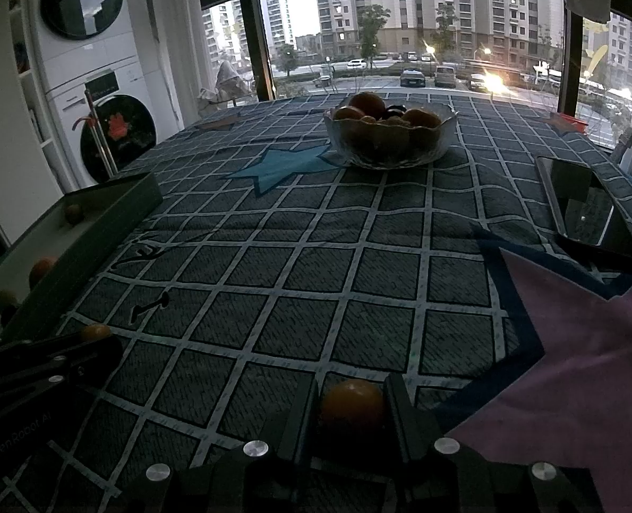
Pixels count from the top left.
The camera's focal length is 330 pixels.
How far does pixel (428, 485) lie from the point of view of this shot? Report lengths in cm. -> 5.9 cm.
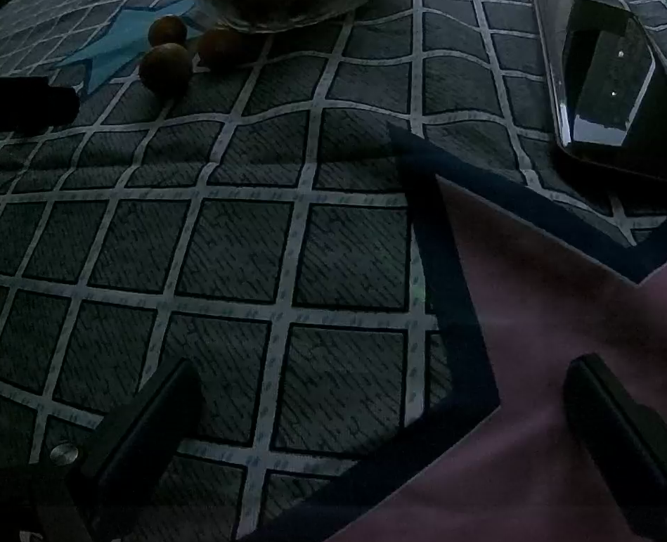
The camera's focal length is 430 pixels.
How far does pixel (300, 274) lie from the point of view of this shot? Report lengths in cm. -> 13.2 cm.
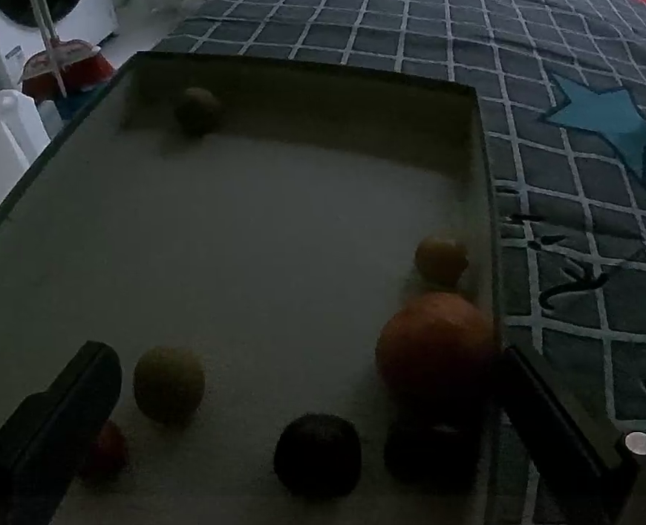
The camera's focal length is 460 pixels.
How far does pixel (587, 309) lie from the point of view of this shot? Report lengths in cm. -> 18.5 cm.
